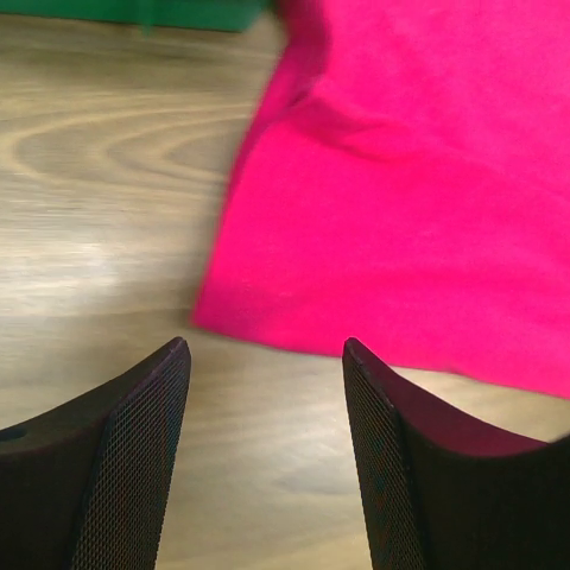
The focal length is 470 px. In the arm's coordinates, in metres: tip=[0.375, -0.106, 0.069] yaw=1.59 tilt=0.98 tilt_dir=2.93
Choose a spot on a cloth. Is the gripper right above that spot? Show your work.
Cloth: pixel (442, 201)
Where the gripper would land: (229, 342)
Gap right in the image ≈ 0.107 m
Gap up in the image ≈ 0.068 m
Image right, in the arm's axes = (cos(yaw), sin(yaw)) = (cos(1.59), sin(1.59)) = (-0.019, 1.000)
Image up, in the arm's axes = (-sin(yaw), cos(yaw)) = (-1.000, -0.019)
Move = gap right * image right + gap up * image up = 0.107 * (-0.019, 1.000) + 0.068 * (-1.000, -0.019) = (-0.070, 0.106) m
Target = tip + move = (0.375, -0.106) + (-0.070, 0.106) = (0.305, 0.000) m
Length of the move = sqrt((-0.070)^2 + 0.106^2) = 0.127 m
Lined up (within 0.02 m)? 0.127 >= 0.02, so no
